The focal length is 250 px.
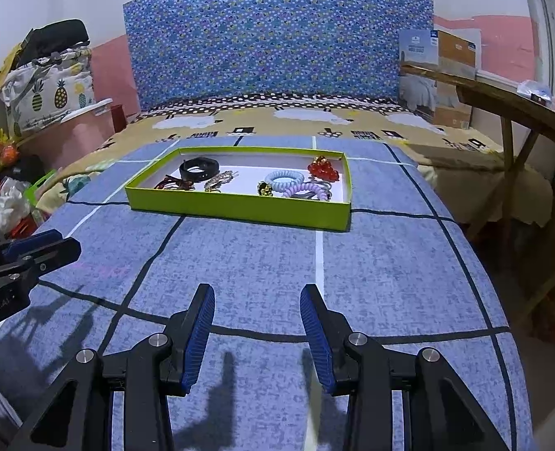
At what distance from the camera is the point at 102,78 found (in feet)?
3.882

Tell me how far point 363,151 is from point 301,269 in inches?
12.69

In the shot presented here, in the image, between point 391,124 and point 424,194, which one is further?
point 391,124

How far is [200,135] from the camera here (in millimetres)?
792

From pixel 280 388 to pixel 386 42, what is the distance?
1709mm

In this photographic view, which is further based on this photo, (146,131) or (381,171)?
(146,131)

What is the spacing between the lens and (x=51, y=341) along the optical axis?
0.433 ft

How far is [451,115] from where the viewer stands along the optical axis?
101.2 centimetres

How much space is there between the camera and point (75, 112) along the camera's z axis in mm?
770

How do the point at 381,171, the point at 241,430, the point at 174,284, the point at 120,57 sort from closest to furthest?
the point at 241,430, the point at 174,284, the point at 381,171, the point at 120,57

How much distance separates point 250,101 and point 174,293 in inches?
52.45

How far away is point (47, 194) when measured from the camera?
24.27 inches

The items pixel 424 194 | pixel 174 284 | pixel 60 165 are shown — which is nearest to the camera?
pixel 174 284

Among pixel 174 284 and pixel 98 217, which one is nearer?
pixel 174 284

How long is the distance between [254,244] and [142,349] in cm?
18.2

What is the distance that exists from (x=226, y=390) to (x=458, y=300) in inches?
7.90

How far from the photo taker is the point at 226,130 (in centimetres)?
83.8

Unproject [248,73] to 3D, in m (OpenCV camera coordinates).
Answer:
(-0.156, -0.898, 1.299)

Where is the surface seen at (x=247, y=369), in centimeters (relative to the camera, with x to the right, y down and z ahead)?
(-1.7, 9.1, 14.1)

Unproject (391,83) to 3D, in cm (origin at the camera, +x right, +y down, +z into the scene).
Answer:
(73.6, -88.4, 129.6)

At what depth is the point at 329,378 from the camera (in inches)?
2.64

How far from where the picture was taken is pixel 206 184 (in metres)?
0.341

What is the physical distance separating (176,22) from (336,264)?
1641mm
